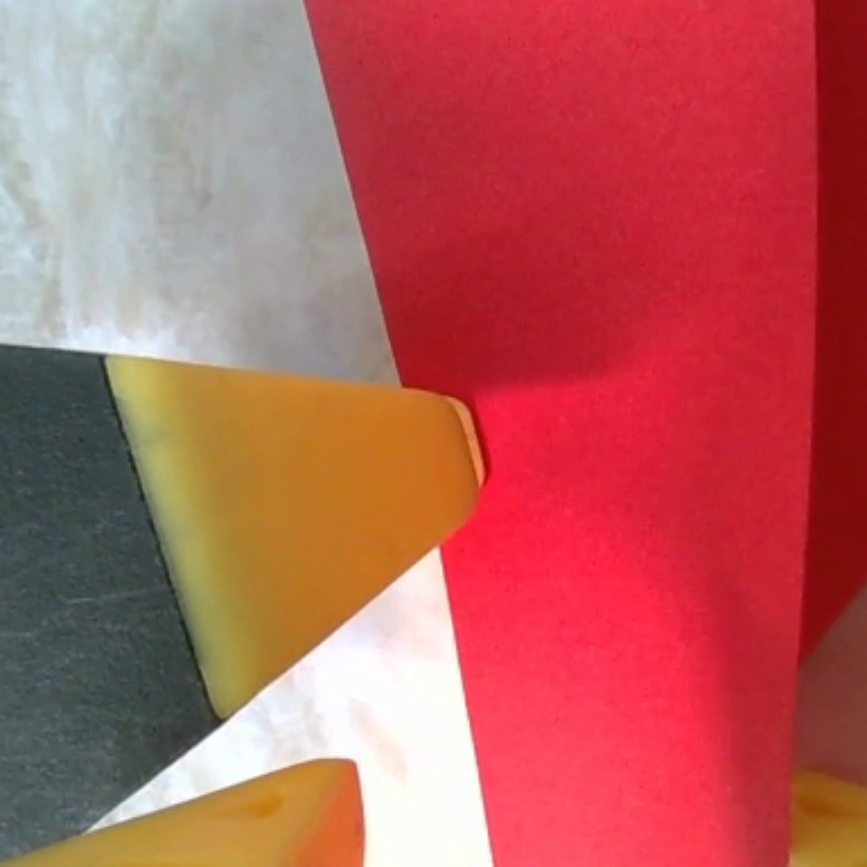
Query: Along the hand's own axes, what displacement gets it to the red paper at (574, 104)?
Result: 0.4 centimetres to the right / 6.5 centimetres up / 4.7 centimetres forward
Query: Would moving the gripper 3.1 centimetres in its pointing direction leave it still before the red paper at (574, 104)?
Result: yes
